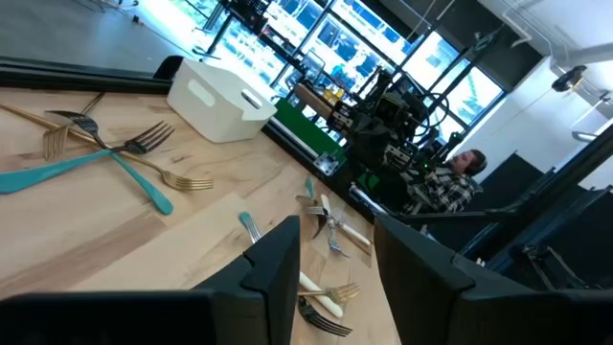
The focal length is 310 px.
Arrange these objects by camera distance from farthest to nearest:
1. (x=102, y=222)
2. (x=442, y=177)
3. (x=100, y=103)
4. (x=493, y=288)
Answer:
(x=442, y=177) > (x=100, y=103) > (x=102, y=222) > (x=493, y=288)

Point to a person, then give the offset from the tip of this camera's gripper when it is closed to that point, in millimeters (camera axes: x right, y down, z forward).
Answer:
[450, 177], offset (1058, -4, 2231)

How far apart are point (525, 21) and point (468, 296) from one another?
14.772ft

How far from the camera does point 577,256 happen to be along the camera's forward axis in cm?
253.3

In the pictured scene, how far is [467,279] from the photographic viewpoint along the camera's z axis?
6.2cm

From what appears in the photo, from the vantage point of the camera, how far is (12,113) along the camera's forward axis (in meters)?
0.30

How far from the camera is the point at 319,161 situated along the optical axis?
0.80m

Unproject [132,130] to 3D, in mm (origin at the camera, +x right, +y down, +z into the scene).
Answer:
(-235, -60, 411)

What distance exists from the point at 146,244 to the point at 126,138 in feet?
0.56

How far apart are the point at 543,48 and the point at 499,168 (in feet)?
4.98

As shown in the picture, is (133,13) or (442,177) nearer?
(442,177)

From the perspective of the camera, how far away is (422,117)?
2.071ft

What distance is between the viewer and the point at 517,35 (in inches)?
149.03

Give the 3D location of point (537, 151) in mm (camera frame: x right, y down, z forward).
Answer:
(2939, -308, 3954)

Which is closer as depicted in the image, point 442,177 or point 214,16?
point 442,177

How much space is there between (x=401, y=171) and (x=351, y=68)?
3.77 metres

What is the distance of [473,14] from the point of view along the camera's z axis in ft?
12.30

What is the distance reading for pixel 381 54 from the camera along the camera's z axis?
13.232 ft
